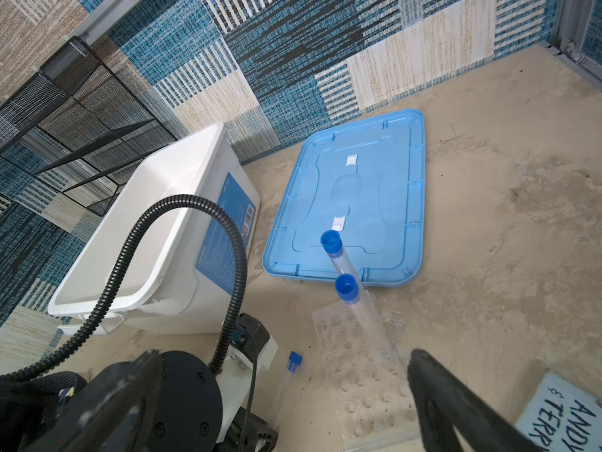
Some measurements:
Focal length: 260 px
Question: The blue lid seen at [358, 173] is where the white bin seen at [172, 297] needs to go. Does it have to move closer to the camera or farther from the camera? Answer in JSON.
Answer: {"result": "farther"}

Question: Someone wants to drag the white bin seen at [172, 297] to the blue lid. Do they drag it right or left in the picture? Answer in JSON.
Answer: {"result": "right"}

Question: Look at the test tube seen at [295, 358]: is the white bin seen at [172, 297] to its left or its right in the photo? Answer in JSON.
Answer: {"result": "left"}

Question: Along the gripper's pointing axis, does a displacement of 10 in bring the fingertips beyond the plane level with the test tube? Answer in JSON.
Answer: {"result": true}

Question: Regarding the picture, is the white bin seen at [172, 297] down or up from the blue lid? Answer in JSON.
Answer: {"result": "down"}

